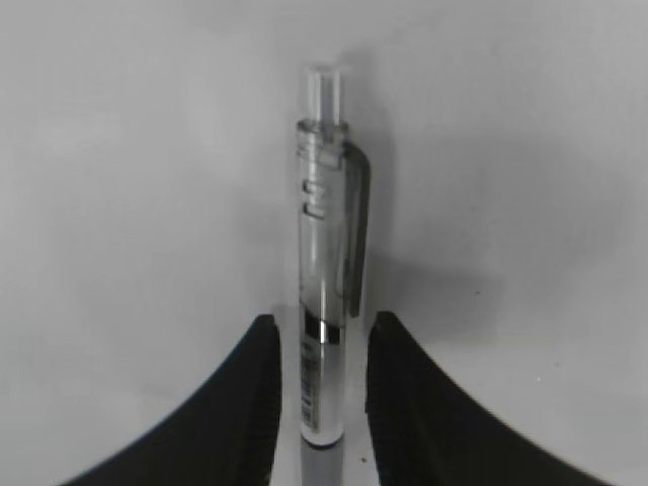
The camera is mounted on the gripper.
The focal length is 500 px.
What distance is the point at (200, 254) from the camera at?
Answer: Around 4.8 inches.
Has the point at (56, 144) got more than 8 inches of space between it and the camera? Reply YES or NO.
Answer: NO.
distance the point at (410, 52) and the point at (136, 23)
Answer: They're about 2.2 inches apart.
How far is the point at (136, 23) from where the picture was taken?
Answer: I'd say 4.1 inches.
The point at (158, 219) — depth?
Answer: Depth: 4.7 inches.
Quick check: how far is the point at (621, 411) from the point at (200, 254)?
Answer: Around 4.6 inches, point to point.
Measure how far the point at (144, 375) and the point at (158, 219) are from each other.
Answer: Around 1.9 inches, point to point.
